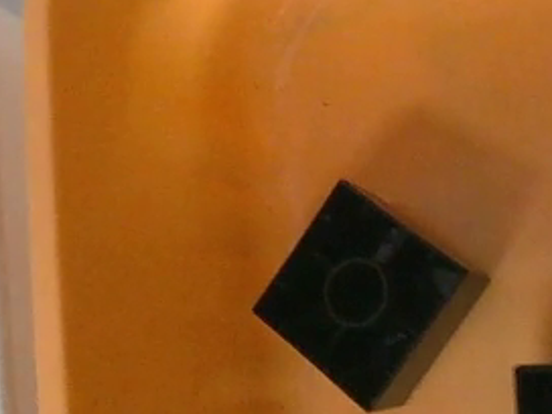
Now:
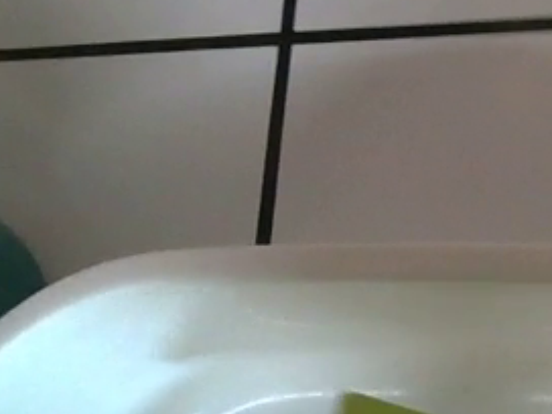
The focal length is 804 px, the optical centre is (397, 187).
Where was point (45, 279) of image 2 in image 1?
out of view
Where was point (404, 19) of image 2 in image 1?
out of view
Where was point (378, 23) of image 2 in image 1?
out of view
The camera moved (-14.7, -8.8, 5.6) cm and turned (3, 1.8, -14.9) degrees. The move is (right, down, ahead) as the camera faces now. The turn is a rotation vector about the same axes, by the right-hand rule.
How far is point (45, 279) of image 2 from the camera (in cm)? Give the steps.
In image 1: out of view, so can't triangulate
Depth ~ 20.3 cm
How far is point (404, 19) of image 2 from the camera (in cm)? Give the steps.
In image 1: out of view, so can't triangulate
Depth ~ 20.2 cm
